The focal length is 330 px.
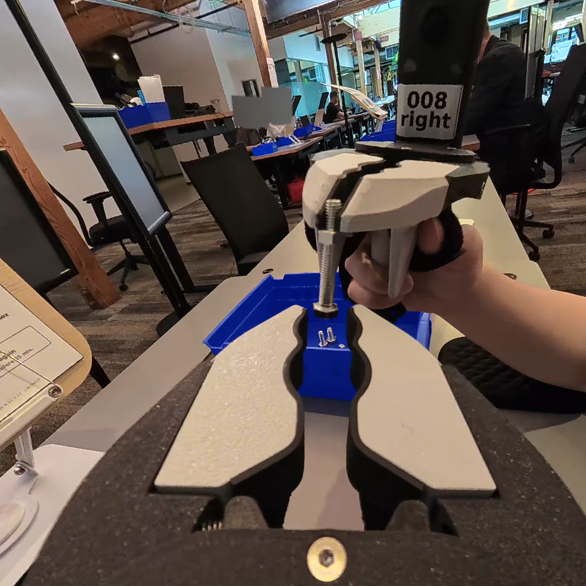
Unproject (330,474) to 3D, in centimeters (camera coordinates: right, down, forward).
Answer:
(4.4, 20.4, 34.4)

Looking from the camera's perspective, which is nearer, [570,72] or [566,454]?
[566,454]

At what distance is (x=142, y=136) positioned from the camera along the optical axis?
7.777ft

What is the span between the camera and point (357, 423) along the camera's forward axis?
7.2 cm

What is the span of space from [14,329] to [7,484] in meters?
0.235

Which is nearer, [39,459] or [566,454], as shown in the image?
[566,454]

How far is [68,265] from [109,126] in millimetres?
376

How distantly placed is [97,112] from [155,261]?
48.82 inches

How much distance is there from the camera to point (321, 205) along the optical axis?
0.399ft

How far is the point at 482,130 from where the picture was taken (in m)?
1.762

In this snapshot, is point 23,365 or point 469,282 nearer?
point 469,282

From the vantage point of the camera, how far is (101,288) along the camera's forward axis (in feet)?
9.829

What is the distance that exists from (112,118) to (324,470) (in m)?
1.058

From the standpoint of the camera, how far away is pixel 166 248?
268.7 cm

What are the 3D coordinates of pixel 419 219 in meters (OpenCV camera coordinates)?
(0.052, -0.029, 0.131)

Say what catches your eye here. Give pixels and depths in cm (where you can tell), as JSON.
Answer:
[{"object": "bin", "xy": [245, 319], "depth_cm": 55.1}, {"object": "nut", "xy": [327, 237], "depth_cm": 11.8}, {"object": "bolt", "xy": [327, 273], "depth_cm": 12.6}, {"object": "grey table", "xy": [151, 395]}, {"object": "white stand", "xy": [24, 451], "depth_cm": 42.7}]

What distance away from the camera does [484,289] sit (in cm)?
28.3

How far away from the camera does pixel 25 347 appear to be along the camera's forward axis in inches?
15.30
